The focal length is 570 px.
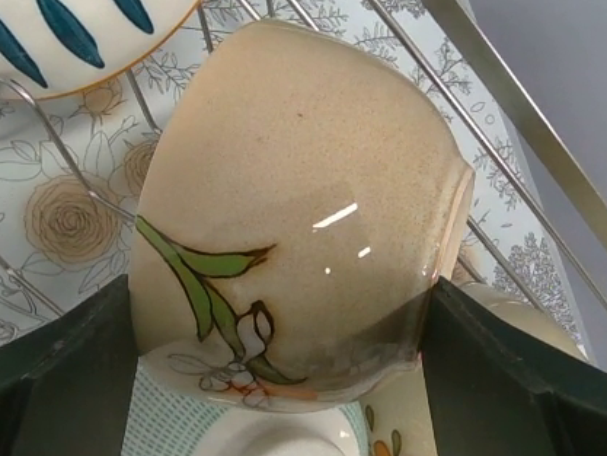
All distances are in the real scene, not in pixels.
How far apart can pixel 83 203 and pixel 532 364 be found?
20.3cm

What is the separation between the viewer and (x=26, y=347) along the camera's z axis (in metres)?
0.094

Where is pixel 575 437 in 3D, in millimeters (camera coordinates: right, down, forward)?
(33, 25, 69)

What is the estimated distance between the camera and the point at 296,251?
0.407 feet

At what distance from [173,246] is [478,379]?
0.069 metres

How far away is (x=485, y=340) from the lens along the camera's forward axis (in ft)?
0.332

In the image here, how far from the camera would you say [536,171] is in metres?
0.356

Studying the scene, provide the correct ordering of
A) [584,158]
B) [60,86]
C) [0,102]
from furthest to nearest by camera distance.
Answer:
[584,158] → [0,102] → [60,86]

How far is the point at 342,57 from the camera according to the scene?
140 mm

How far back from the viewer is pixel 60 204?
23.8 centimetres

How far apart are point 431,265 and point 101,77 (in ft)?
0.343

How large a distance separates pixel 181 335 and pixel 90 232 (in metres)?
0.130

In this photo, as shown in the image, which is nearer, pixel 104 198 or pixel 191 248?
pixel 191 248

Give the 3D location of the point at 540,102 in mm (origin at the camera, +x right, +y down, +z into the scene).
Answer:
(148, -78, 357)

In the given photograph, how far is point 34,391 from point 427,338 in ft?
0.299

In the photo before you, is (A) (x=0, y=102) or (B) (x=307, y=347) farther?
(A) (x=0, y=102)

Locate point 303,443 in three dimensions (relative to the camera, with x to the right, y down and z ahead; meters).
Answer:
(0.000, 0.072, 0.191)

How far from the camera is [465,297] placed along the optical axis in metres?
0.125

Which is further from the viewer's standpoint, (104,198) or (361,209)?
(104,198)

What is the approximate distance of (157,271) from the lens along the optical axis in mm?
129

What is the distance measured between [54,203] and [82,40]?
0.107 m

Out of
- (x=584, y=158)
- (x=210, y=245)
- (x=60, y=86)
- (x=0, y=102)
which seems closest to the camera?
(x=210, y=245)

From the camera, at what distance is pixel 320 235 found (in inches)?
4.91
